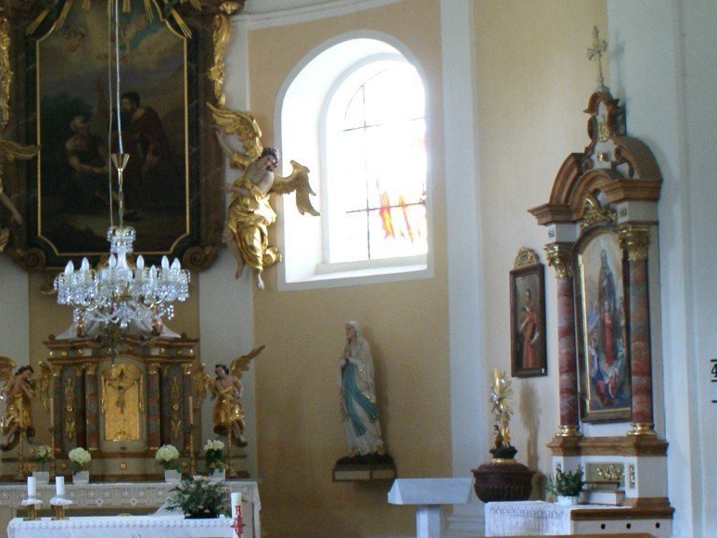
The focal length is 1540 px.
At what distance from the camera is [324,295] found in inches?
626

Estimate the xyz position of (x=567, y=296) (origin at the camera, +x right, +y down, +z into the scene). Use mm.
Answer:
(1632, 216, 12577)

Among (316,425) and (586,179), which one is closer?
(586,179)

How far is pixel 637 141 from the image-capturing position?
38.4ft

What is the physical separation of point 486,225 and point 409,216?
1.42 metres

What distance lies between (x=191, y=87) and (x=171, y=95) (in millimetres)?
230

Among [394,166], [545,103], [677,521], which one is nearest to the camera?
[677,521]

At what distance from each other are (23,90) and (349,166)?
3.55 metres

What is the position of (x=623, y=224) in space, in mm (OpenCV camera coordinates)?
(1907, -322, 11603)

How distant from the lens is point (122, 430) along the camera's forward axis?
15.1 metres

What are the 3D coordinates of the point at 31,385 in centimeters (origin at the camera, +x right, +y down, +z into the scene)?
(-325, 116, 1506)

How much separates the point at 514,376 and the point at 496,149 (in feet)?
7.19

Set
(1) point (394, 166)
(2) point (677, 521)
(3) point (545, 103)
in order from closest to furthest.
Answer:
(2) point (677, 521)
(3) point (545, 103)
(1) point (394, 166)

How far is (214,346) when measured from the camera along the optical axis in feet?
52.5

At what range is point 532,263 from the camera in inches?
529

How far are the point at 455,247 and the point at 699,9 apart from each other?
14.1 ft

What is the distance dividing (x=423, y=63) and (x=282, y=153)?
1784mm

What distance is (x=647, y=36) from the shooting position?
11758 millimetres

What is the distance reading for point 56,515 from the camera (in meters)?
11.5

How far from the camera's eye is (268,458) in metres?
15.9

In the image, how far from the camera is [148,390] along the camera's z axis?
15210mm

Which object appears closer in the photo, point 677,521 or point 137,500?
point 677,521

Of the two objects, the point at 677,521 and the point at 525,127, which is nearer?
the point at 677,521
